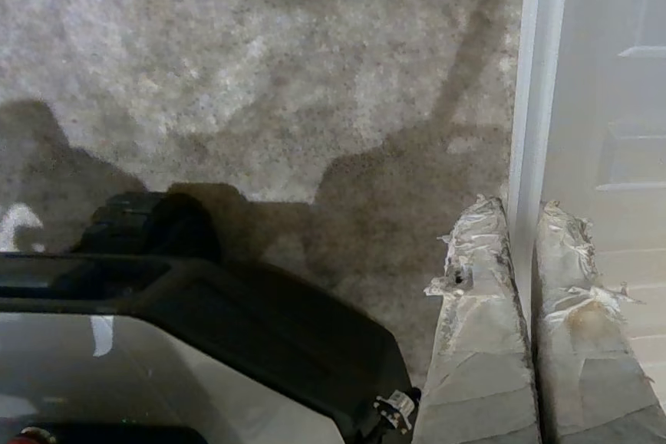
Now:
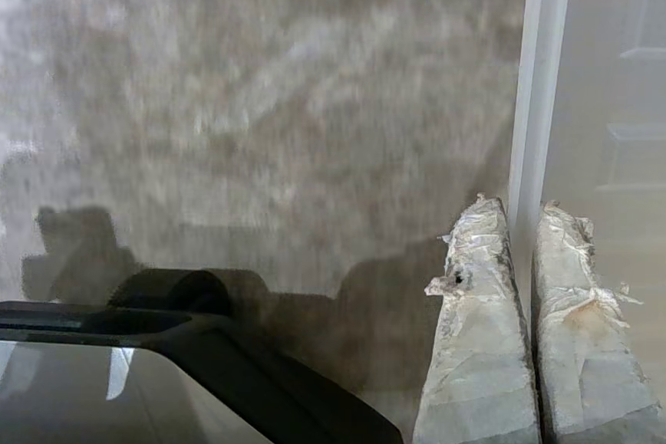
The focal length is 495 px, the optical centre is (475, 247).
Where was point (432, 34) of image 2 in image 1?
[406, 29]
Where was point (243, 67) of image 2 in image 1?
[202, 69]
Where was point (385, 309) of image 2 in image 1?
[378, 301]
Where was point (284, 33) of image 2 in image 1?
[241, 30]
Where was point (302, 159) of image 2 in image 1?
[280, 166]
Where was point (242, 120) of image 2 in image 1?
[210, 127]
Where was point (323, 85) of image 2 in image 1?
[292, 88]
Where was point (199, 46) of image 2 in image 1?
[148, 46]
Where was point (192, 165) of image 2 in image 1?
[167, 173]
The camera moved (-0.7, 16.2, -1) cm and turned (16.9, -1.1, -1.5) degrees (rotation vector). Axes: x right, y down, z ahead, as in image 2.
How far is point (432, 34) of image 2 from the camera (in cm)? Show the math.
Match in image 1: (406, 29)
Lens distortion: small
Corrected for the turn = (406, 29) rotated by (-16.9, 1.1, 1.5) degrees = (424, 186)
Shift in y = 186 - 34 = 152 px
Pixels from centre = 186 - 247 = -61 px
Depth = (focal length * move down - pixels from centre * move ahead) / shift = (495 * 16.2 - (-61) * (-1)) / 152 = (8019 - 61) / 152 = 7958 / 152 = 52.4 cm
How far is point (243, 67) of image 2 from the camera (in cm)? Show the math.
Match in image 1: (202, 69)
Lens distortion: small
Corrected for the turn = (202, 69) rotated by (-16.9, 1.1, 1.5) degrees = (233, 217)
Shift in y = 217 - 67 = 150 px
Pixels from centre = 217 - 247 = -30 px
Depth = (focal length * move down - pixels from centre * move ahead) / shift = (495 * 16.2 - (-30) * (-1)) / 150 = (8019 - 30) / 150 = 7989 / 150 = 53.3 cm
